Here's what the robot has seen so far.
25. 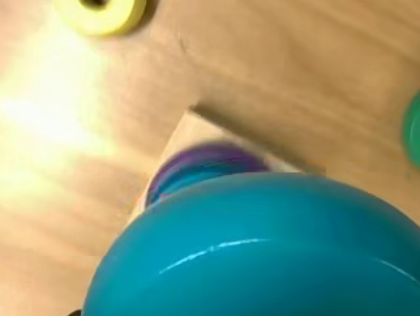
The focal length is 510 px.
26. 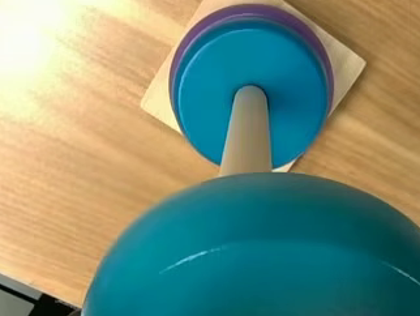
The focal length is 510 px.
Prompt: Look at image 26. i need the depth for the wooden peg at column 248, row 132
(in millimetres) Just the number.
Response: 163

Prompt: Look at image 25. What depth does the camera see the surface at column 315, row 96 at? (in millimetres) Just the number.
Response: 294

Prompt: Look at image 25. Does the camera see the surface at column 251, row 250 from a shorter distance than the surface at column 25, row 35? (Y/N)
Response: Y

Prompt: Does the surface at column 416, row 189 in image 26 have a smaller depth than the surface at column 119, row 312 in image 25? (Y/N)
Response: N

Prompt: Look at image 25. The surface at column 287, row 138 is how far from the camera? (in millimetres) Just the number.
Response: 302

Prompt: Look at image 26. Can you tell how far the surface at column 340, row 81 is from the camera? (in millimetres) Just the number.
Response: 252

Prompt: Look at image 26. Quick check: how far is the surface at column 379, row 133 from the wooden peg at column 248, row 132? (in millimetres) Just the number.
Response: 139

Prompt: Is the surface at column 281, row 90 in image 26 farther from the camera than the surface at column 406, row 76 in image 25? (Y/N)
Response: N

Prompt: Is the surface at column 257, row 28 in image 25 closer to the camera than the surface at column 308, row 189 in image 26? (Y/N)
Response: N

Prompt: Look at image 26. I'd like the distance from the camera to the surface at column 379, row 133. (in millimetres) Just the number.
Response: 275

